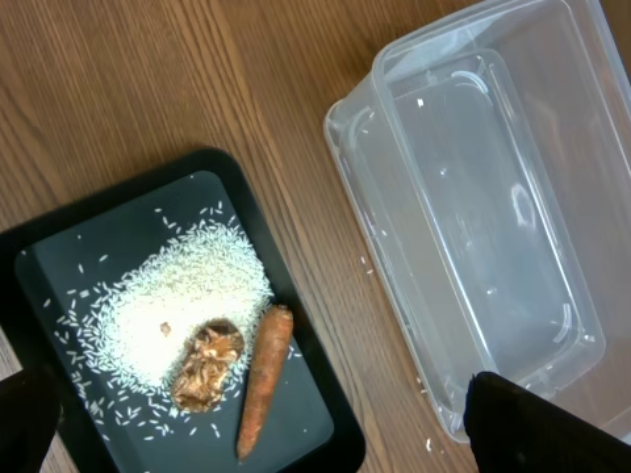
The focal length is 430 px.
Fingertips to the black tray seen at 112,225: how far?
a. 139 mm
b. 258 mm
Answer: b
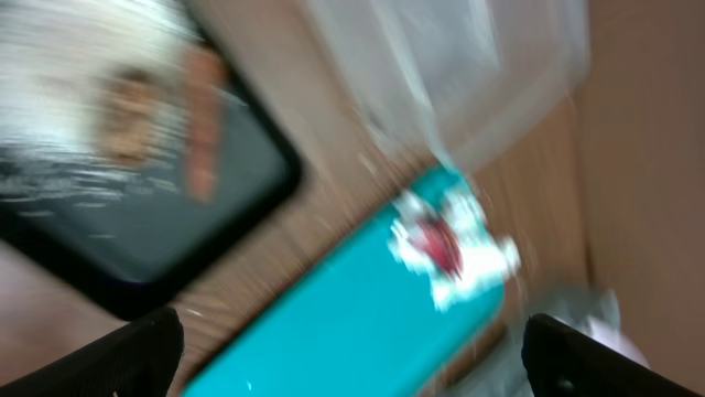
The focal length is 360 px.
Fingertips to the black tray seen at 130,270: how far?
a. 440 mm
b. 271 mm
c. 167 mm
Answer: b
